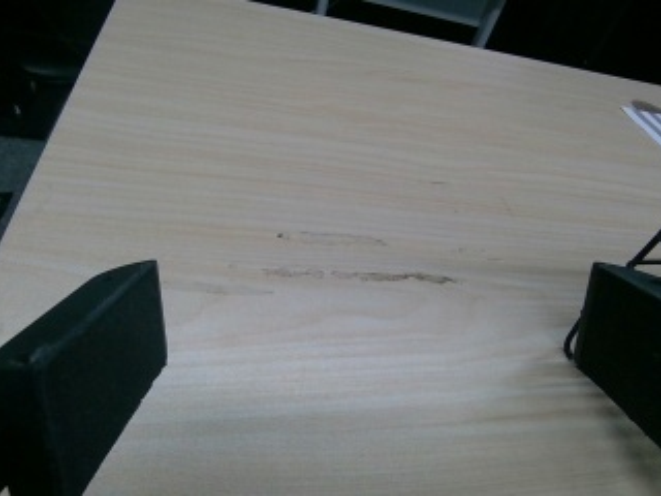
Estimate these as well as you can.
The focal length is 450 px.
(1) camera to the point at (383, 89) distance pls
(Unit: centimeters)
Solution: 36.9 centimeters
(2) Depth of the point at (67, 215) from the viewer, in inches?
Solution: 8.1 inches
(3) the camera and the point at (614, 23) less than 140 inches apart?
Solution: Yep
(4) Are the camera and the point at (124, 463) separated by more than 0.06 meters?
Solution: Yep
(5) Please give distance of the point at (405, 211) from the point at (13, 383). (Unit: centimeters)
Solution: 23.0 centimeters
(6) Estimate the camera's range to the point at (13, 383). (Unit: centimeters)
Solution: 5.6 centimeters
